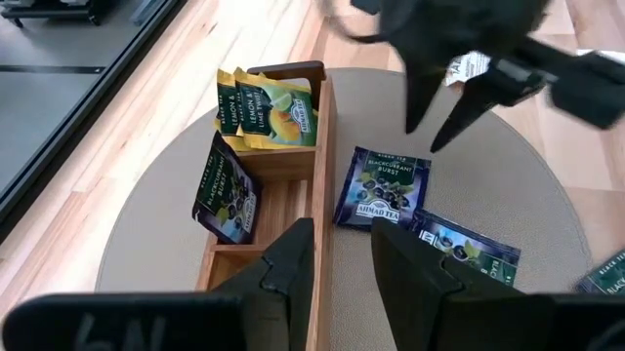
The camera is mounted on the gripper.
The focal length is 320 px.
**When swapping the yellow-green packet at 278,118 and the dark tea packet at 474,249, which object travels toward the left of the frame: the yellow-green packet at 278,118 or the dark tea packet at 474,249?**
the dark tea packet

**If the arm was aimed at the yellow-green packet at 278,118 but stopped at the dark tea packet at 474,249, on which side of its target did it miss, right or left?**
right

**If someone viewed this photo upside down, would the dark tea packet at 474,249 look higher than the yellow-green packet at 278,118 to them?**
yes

